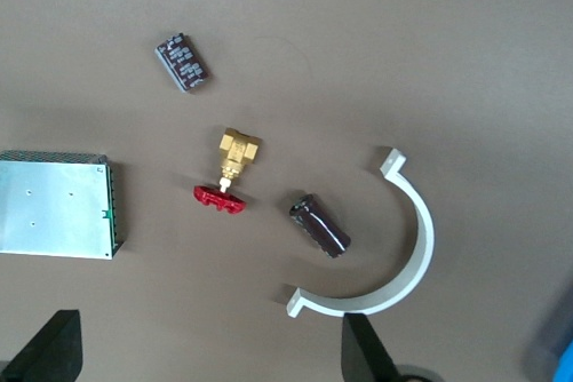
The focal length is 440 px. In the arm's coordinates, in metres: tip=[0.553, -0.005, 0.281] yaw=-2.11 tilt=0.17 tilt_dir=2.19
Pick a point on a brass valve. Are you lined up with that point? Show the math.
Brass valve: pixel (232, 164)
Where the gripper would land: (247, 166)
Offset right in the image ~ -0.013 m
Offset up in the image ~ 0.005 m
Image right, in the arm's axes = (cos(yaw), sin(yaw)) = (cos(-2.11), sin(-2.11)) = (-0.513, -0.858)
Image up, in the arm's axes = (-sin(yaw), cos(yaw)) = (0.858, -0.513)
Move = offset right * image right + offset up * image up = -0.013 * (-0.513, -0.858) + 0.005 * (0.858, -0.513) = (0.011, 0.009) m
New position = tip + move = (0.553, -0.005) + (0.011, 0.009) = (0.564, 0.004) m
Length of the move = sqrt(0.011**2 + 0.009**2) = 0.014 m
Lined up (within 0.02 m)? 0.014 < 0.02, so yes
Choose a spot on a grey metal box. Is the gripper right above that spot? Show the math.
Grey metal box: pixel (47, 204)
Where the gripper would land: (247, 166)
Offset right in the image ~ -0.192 m
Offset up in the image ~ -0.032 m
Image right, in the arm's axes = (cos(yaw), sin(yaw)) = (cos(-2.11), sin(-2.11)) = (-0.513, -0.858)
Image up, in the arm's axes = (-sin(yaw), cos(yaw)) = (0.858, -0.513)
Move = offset right * image right + offset up * image up = -0.192 * (-0.513, -0.858) + (-0.032) * (0.858, -0.513) = (0.071, 0.181) m
New position = tip + move = (0.553, -0.005) + (0.071, 0.181) = (0.624, 0.176) m
Length of the move = sqrt(0.071**2 + 0.181**2) = 0.194 m
Lined up (within 0.02 m)? 0.194 >= 0.02, so no
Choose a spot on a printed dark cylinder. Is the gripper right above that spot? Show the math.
Printed dark cylinder: pixel (181, 62)
Where the gripper would land: (247, 166)
Offset right in the image ~ -0.055 m
Offset up in the image ~ 0.099 m
Image right, in the arm's axes = (cos(yaw), sin(yaw)) = (cos(-2.11), sin(-2.11)) = (-0.513, -0.858)
Image up, in the arm's axes = (-sin(yaw), cos(yaw)) = (0.858, -0.513)
Move = offset right * image right + offset up * image up = -0.055 * (-0.513, -0.858) + 0.099 * (0.858, -0.513) = (0.113, -0.004) m
New position = tip + move = (0.553, -0.005) + (0.113, -0.004) = (0.666, -0.009) m
Length of the move = sqrt(0.113**2 + (-0.004)**2) = 0.113 m
Lined up (within 0.02 m)? 0.113 >= 0.02, so no
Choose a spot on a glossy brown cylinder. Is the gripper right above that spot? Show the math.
Glossy brown cylinder: pixel (318, 224)
Where the gripper would land: (247, 166)
Offset right in the image ~ 0.068 m
Offset up in the image ~ -0.055 m
Image right, in the arm's axes = (cos(yaw), sin(yaw)) = (cos(-2.11), sin(-2.11)) = (-0.513, -0.858)
Image up, in the arm's axes = (-sin(yaw), cos(yaw)) = (0.858, -0.513)
Move = offset right * image right + offset up * image up = 0.068 * (-0.513, -0.858) + (-0.055) * (0.858, -0.513) = (-0.082, -0.030) m
New position = tip + move = (0.553, -0.005) + (-0.082, -0.030) = (0.471, -0.035) m
Length of the move = sqrt((-0.082)**2 + (-0.030)**2) = 0.087 m
Lined up (within 0.02 m)? 0.087 >= 0.02, so no
